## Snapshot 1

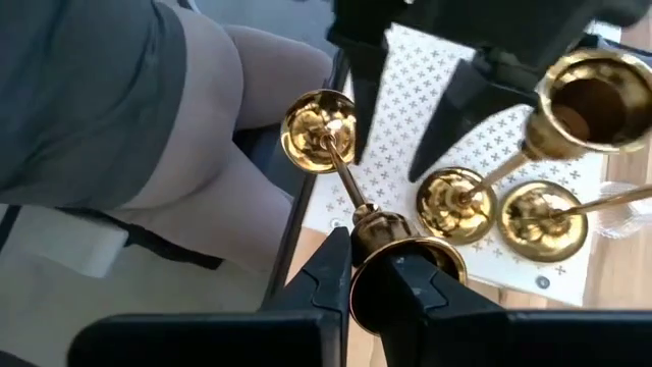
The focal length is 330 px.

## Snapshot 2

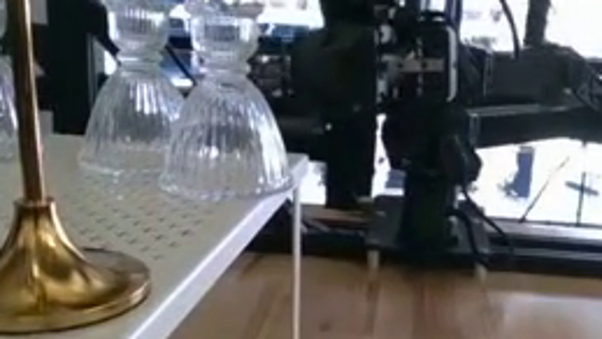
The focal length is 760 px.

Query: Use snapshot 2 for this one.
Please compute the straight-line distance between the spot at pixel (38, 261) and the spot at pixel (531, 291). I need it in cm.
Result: about 55.5cm
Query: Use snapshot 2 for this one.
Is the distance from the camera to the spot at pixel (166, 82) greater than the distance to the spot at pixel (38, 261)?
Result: yes
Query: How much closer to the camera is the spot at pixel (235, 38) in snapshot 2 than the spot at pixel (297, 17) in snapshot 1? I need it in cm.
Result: 110.4cm
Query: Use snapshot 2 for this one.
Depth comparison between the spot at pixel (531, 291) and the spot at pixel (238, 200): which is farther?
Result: the spot at pixel (531, 291)
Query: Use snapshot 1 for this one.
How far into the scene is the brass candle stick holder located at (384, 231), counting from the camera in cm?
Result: about 9.8cm
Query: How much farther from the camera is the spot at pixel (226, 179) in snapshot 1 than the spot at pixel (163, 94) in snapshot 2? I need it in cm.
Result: 30.1cm
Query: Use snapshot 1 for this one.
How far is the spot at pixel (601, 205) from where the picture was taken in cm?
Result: about 19.1cm
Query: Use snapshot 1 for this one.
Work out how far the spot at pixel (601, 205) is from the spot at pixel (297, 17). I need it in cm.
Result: about 154.8cm
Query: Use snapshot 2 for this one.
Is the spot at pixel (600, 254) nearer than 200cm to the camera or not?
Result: yes
